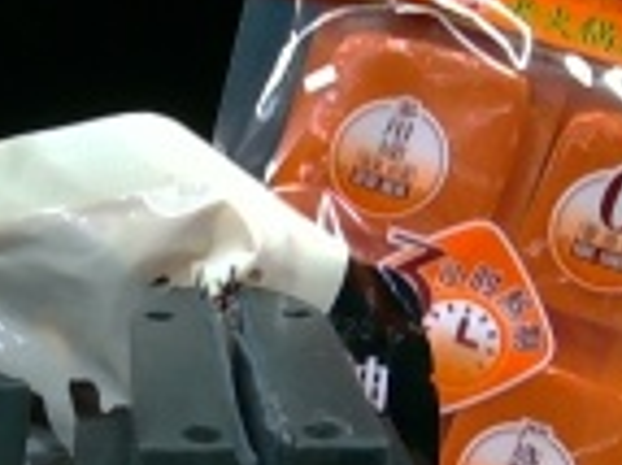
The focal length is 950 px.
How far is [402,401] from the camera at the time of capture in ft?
0.65

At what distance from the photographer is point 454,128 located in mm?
295

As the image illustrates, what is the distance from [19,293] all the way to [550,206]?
20.6 cm

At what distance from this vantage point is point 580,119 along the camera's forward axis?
295mm

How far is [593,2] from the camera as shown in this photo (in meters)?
0.30

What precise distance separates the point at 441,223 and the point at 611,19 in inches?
3.01

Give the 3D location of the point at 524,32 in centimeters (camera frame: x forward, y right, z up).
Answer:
(29.8, 6.1, 5.8)

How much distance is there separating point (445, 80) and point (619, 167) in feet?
0.18

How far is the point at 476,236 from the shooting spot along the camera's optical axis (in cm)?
29.5

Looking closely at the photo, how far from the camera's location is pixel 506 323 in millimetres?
292

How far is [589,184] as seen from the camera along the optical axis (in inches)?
11.55

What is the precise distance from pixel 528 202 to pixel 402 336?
0.11 m

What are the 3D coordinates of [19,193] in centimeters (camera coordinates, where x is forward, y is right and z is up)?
(13.0, -4.1, 0.6)

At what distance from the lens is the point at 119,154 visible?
139 mm

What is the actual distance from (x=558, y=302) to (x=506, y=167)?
42 millimetres

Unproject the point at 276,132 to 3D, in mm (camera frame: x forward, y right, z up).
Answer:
(304, -12, 31)

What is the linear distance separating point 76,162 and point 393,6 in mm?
182

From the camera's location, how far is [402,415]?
19.7 centimetres
